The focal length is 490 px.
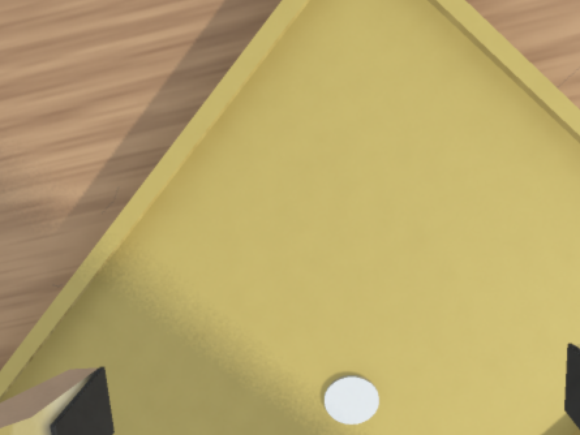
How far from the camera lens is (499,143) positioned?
0.179 meters

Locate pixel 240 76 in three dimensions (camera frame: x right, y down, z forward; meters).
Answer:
(-0.017, -0.049, 0.172)

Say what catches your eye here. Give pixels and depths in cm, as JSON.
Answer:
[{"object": "tray", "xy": [373, 263], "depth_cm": 19.7}, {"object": "coin", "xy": [351, 399], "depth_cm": 21.4}]

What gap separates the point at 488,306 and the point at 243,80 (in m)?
0.132

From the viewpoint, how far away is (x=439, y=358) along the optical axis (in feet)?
0.680

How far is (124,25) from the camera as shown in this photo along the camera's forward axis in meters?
0.181

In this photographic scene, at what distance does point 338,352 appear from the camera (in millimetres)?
210

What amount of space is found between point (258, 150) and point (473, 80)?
3.28 inches

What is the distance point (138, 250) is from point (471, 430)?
16.3 cm

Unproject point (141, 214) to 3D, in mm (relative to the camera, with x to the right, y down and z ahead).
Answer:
(-55, -1, 190)

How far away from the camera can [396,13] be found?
16.9cm

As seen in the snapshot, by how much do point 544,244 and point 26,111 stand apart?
0.206 meters

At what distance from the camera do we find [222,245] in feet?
0.656

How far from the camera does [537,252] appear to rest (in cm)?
19.0

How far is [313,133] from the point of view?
184 millimetres
